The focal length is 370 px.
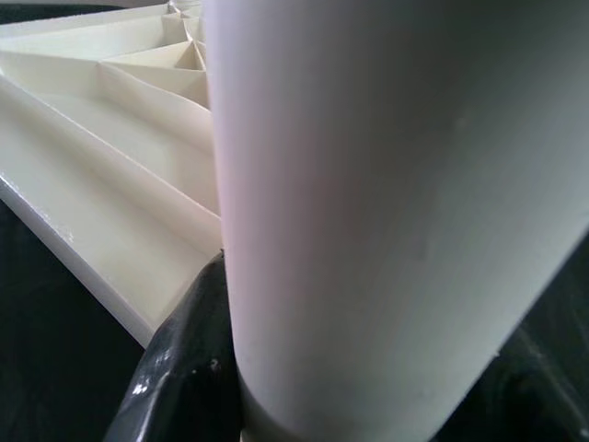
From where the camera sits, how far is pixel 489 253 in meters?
0.050

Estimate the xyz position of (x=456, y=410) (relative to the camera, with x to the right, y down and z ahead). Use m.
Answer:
(0.026, 0.031, 0.059)

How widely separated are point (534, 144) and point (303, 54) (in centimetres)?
2.8

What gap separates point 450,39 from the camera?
0.120ft

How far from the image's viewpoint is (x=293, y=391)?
0.180ft

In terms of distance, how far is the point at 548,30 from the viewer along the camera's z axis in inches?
1.42

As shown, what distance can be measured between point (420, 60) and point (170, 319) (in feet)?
0.182

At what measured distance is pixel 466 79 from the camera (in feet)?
0.125

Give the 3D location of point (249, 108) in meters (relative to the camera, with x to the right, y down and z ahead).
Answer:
(-0.006, -0.014, 0.047)

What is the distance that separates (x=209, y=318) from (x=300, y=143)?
3.4 centimetres

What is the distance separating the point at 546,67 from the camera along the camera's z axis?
3.8 centimetres

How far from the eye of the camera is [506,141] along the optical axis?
41mm

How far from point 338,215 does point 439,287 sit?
0.061ft

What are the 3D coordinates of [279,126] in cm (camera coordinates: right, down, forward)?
(-0.2, -1.1, 4.5)

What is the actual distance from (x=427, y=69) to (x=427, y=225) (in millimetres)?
19

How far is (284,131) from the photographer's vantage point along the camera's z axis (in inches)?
1.77

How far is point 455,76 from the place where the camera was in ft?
0.125
